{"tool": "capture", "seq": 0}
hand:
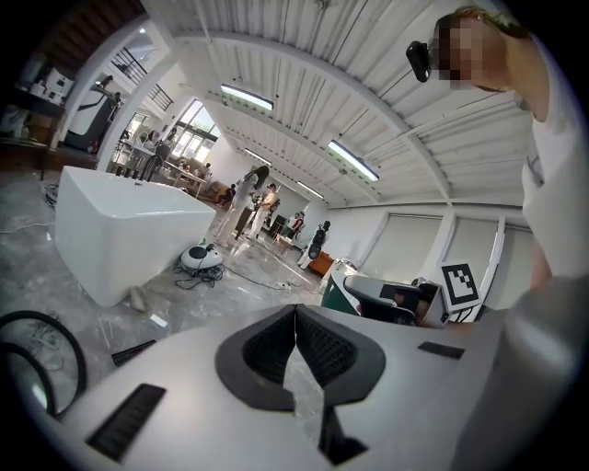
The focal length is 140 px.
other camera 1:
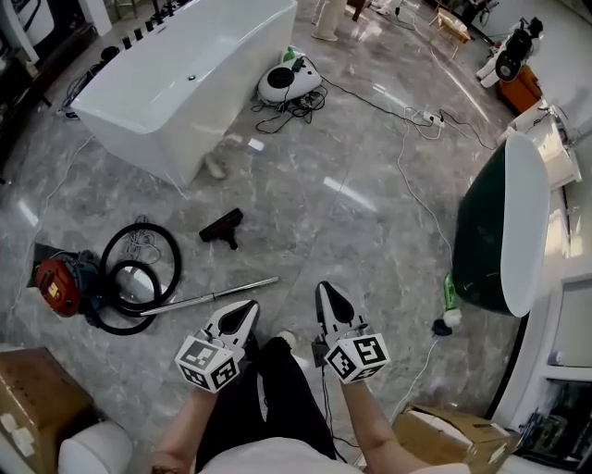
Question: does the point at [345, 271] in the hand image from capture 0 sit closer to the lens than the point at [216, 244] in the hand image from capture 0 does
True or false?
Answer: false

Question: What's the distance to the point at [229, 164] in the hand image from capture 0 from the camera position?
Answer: 503 cm

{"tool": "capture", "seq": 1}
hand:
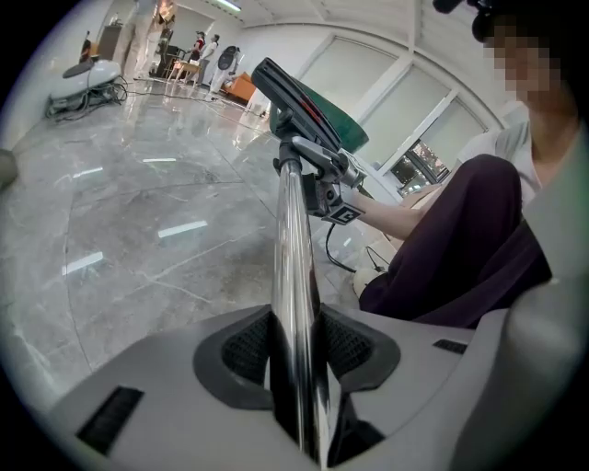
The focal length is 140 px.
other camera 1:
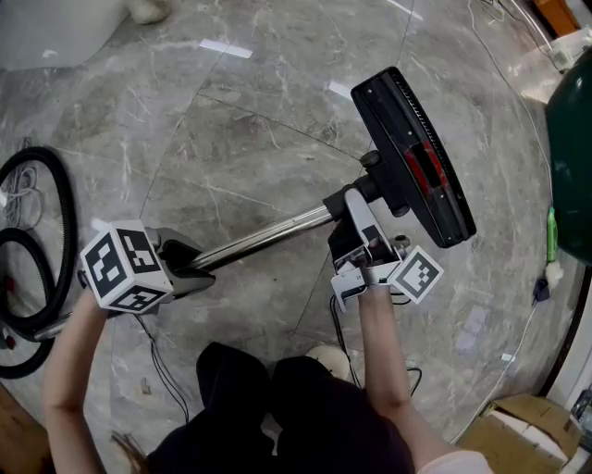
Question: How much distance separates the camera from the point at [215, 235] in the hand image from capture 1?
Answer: 23 cm

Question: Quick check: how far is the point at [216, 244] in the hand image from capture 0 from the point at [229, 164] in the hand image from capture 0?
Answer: 447 cm

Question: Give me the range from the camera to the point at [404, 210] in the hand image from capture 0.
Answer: 269 cm

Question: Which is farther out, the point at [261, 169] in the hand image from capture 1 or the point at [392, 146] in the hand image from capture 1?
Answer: the point at [392, 146] in the hand image from capture 1

